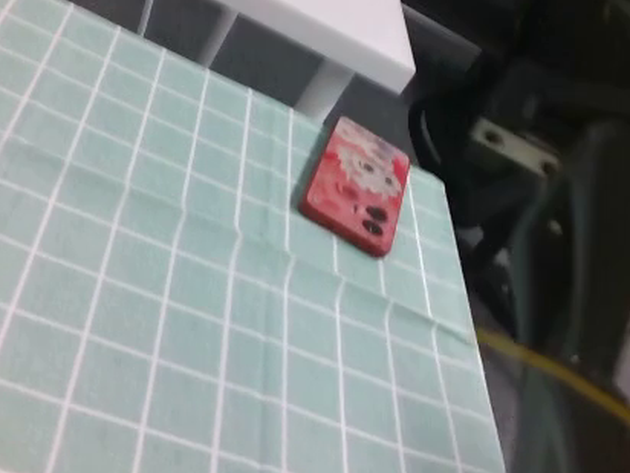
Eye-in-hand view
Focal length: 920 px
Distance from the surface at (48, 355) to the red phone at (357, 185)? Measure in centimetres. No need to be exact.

32 centimetres.

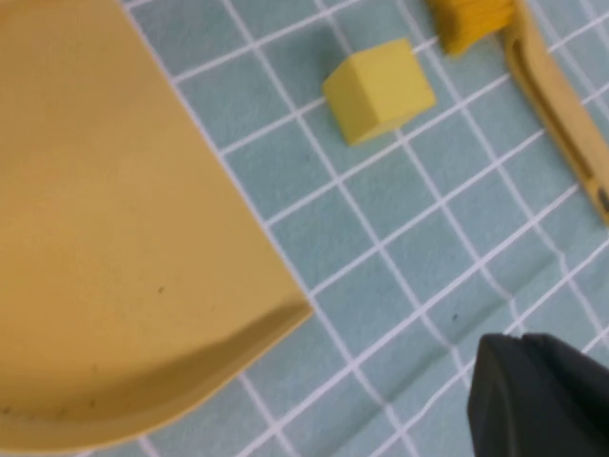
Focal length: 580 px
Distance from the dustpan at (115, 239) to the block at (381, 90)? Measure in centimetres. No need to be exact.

14 centimetres.

